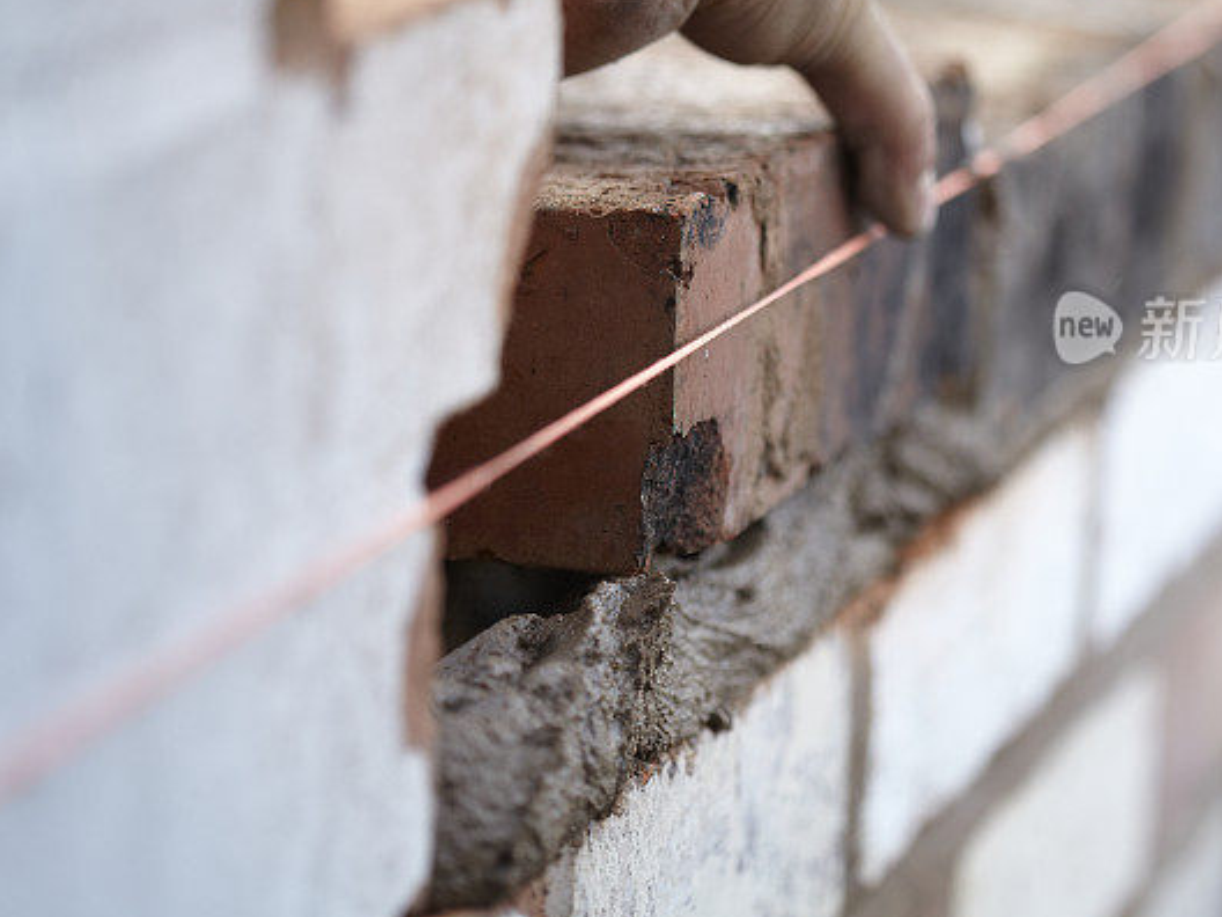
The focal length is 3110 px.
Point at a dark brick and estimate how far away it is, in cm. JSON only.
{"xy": [667, 290], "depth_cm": 66.9}
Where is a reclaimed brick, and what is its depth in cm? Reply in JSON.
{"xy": [970, 644], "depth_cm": 86.4}
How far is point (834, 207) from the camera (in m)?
0.755
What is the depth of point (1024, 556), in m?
0.893
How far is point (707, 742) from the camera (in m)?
0.707
